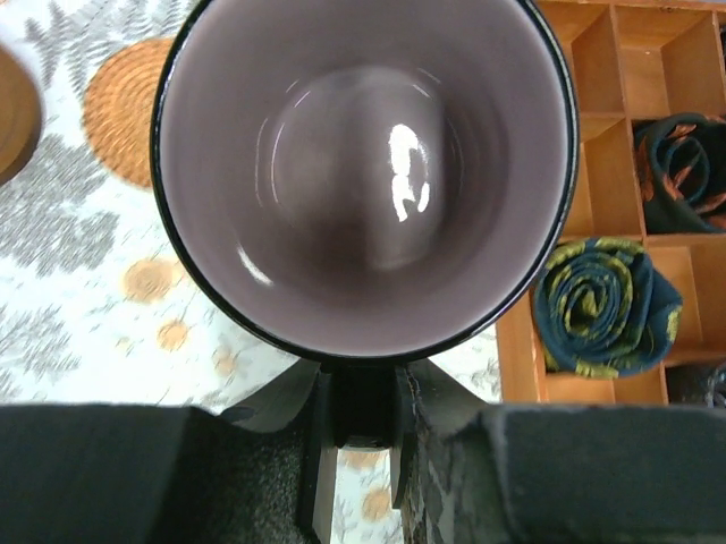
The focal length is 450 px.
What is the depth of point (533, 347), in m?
0.270
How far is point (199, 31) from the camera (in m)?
0.088
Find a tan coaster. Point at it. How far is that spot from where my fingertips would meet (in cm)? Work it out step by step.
Where the fingertips would meet: at (365, 332), depth: about 14.9 cm
Tan coaster: at (121, 90), depth: about 28.7 cm
Forward = object depth - fingertip depth = 28.7 - 14.9 = 13.8 cm
Right of the fingertips: about -16.0 cm
Down from the fingertips: about -14.1 cm
Straight-line distance = sqrt(forward^2 + right^2 + down^2) = sqrt(13.8^2 + (-16.0)^2 + (-14.1)^2) = 25.4 cm
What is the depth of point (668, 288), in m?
0.273
